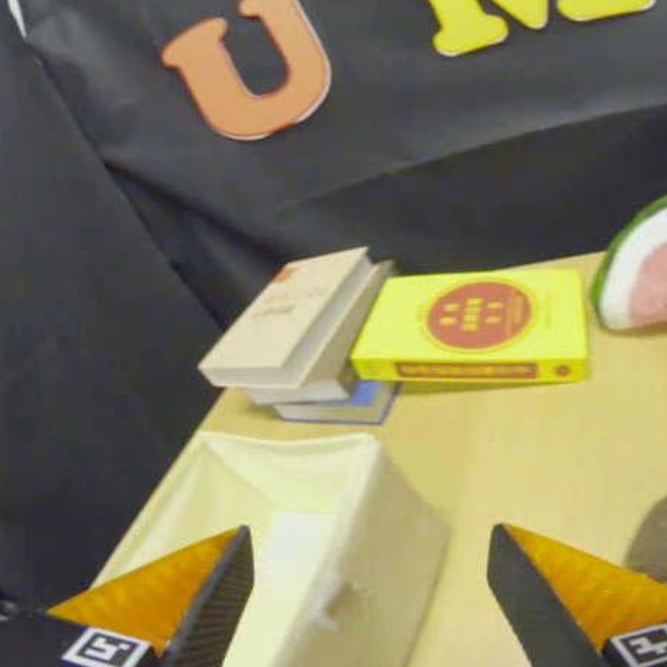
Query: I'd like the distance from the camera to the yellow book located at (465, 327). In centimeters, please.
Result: 55.4cm
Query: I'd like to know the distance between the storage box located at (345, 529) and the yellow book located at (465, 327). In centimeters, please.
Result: 34.1cm
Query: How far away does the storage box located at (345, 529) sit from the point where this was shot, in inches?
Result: 10.4in
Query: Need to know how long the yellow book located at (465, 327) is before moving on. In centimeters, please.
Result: 26.6cm
